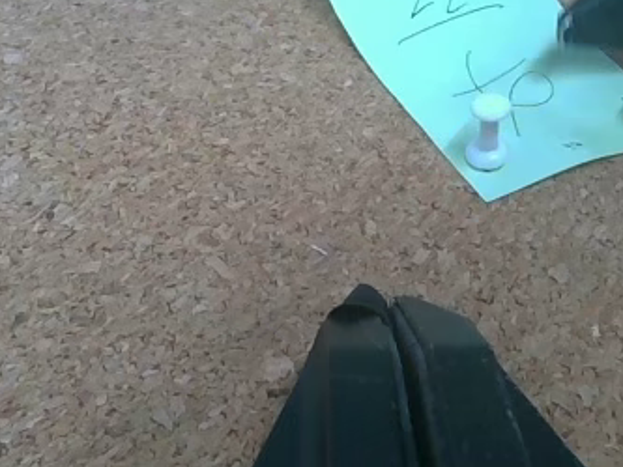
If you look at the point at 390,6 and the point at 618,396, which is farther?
the point at 390,6

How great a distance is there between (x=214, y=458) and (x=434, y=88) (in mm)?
87

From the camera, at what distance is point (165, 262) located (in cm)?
11.3

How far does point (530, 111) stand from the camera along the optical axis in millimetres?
144

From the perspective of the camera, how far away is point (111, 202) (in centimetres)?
12.0

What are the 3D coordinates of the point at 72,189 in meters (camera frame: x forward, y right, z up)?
(0.122, -0.039, 0.007)

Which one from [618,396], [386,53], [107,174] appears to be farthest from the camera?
[386,53]

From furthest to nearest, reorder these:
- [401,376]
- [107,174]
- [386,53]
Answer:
1. [386,53]
2. [107,174]
3. [401,376]

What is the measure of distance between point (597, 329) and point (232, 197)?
0.06m

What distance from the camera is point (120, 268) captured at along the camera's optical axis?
0.11 metres

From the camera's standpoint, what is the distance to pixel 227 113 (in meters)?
0.14

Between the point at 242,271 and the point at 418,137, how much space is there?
0.04 meters

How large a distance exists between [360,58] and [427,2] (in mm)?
24

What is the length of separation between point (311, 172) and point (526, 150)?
0.134 ft

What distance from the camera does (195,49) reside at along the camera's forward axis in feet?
0.49

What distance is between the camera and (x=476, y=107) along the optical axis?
129 mm

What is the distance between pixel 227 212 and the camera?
4.75 inches

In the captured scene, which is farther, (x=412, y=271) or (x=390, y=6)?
(x=390, y=6)

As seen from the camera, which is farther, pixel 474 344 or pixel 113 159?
pixel 113 159

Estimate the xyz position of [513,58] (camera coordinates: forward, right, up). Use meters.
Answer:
(0.155, 0.042, 0.037)

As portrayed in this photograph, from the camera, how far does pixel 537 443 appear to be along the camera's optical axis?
70 mm

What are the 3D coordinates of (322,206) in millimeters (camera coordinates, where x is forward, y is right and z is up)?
(123, 2, 4)

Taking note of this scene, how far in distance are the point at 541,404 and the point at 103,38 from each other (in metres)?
0.11
